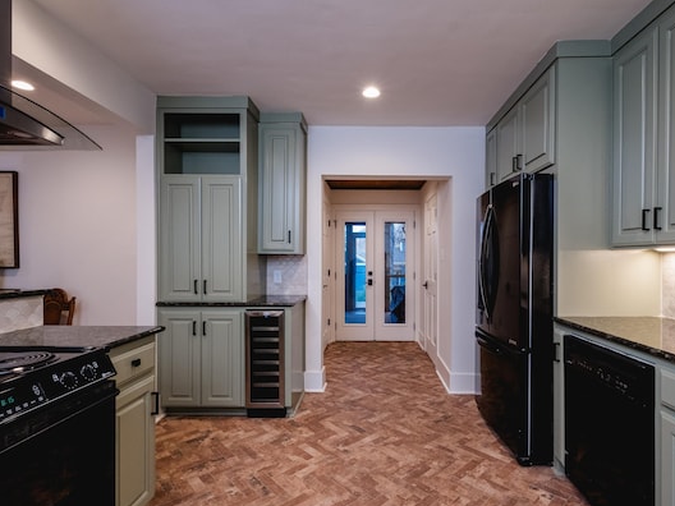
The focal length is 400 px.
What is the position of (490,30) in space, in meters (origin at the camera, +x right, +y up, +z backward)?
(0.84, 1.23, -2.16)

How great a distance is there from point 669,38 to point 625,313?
1.45 metres

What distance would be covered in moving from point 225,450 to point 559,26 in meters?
3.24

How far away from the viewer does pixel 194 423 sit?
125 inches

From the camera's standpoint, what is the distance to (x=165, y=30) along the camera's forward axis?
2.31m

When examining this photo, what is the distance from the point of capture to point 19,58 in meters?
2.05

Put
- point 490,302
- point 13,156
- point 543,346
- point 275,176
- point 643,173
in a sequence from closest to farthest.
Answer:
1. point 643,173
2. point 543,346
3. point 490,302
4. point 275,176
5. point 13,156

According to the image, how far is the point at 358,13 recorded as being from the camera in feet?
6.79

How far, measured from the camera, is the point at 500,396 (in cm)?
264

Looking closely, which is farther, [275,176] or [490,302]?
[275,176]

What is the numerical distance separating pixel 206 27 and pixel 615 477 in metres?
3.03

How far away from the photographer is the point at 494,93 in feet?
9.87

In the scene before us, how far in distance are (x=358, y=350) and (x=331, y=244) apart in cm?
154

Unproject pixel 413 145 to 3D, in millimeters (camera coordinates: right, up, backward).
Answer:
(730, 1028, -3792)

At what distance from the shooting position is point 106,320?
13.8 ft

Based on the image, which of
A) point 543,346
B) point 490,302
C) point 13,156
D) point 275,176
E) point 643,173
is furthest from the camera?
point 13,156

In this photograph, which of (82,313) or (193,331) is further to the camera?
(82,313)

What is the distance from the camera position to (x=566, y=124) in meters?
2.26

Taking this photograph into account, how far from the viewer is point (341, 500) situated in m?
2.14

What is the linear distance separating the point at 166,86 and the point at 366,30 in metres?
1.68

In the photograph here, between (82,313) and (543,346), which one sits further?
(82,313)

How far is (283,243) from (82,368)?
7.24ft

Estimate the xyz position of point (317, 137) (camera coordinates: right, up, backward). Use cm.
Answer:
(-18, 110, -386)
